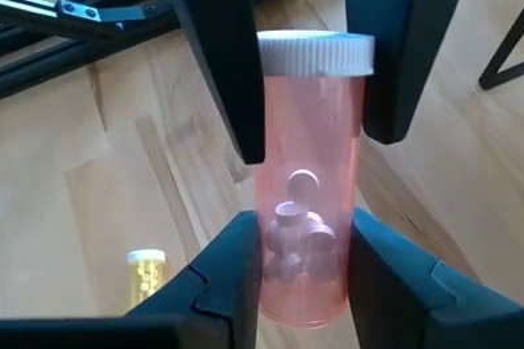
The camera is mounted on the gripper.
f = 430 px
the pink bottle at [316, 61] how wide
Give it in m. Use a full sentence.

Width-wise, the pink bottle at [316, 61] comes in at 0.023 metres.

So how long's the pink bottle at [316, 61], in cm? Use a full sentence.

The longest side of the pink bottle at [316, 61] is approximately 6.4 centimetres.

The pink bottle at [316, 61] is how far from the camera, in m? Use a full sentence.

Along the camera's viewing axis, the pink bottle at [316, 61] is 0.086 metres out.

